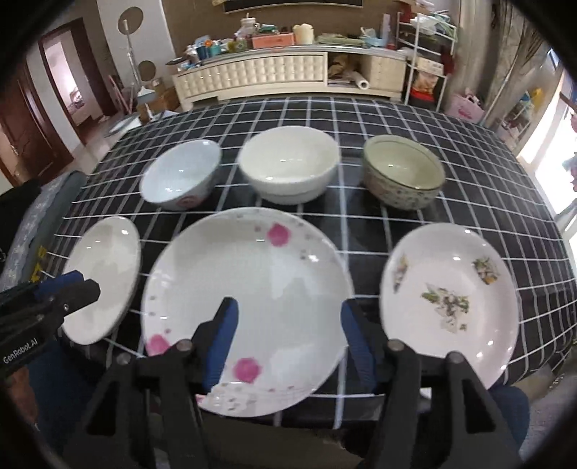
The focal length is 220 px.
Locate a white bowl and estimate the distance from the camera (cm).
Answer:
[288, 166], 25.7 cm

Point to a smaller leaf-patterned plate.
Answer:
(450, 288)

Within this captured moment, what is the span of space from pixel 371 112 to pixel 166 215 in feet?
1.352

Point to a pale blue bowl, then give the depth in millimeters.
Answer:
(180,180), 260 millimeters

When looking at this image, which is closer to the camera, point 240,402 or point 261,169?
point 240,402

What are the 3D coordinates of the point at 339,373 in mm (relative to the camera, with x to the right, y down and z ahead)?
(41, 104, 154)

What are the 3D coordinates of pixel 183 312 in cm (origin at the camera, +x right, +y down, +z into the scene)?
(-9.8, 6.3, 18.1)

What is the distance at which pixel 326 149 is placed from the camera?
22.9 centimetres

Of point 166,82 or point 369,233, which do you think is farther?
point 166,82

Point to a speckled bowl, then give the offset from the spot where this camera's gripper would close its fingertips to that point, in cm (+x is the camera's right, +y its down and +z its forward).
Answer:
[402,173], offset (14.4, -12.8, 11.5)

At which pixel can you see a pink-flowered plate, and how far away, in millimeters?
(271, 274), 198 millimeters

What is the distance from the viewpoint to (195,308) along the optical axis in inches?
7.29

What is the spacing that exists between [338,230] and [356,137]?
18.7 centimetres

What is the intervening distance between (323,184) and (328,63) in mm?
1613

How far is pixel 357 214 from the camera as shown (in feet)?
0.766

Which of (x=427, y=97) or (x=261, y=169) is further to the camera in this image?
(x=427, y=97)

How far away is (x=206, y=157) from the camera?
0.251m

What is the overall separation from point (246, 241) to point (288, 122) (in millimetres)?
257

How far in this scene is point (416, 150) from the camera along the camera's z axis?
8.76 inches

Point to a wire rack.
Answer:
(428, 54)

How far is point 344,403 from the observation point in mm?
139

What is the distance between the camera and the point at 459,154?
0.949 ft

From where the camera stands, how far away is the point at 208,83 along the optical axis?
117.5 cm
